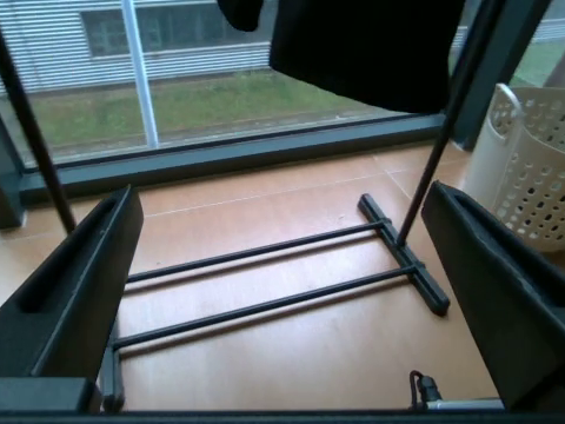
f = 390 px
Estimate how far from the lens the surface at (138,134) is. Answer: 116.8 centimeters.
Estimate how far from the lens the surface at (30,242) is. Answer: 100.1 centimeters.
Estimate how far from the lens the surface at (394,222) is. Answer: 116.9 centimeters.
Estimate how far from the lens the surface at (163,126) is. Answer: 118.1 centimeters.
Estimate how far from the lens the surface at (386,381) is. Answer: 80.2 centimeters.
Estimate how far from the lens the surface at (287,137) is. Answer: 134.9 centimeters.
